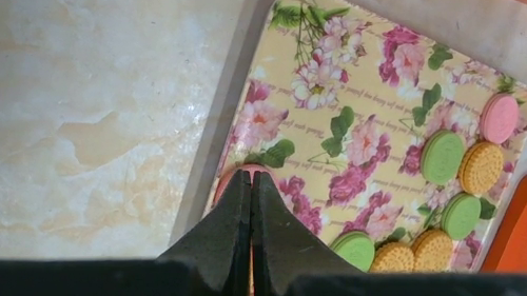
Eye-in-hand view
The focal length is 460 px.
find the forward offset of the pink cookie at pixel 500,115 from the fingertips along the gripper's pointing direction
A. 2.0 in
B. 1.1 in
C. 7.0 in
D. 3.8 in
C.
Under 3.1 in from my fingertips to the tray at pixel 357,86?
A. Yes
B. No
B.
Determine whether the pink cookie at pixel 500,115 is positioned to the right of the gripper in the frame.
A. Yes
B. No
A.
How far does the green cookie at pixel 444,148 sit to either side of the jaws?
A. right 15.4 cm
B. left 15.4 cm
A.
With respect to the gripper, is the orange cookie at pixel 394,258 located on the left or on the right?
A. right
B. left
A.
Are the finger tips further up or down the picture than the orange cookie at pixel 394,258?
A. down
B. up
B.
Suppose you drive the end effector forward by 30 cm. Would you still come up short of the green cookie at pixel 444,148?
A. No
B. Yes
A.
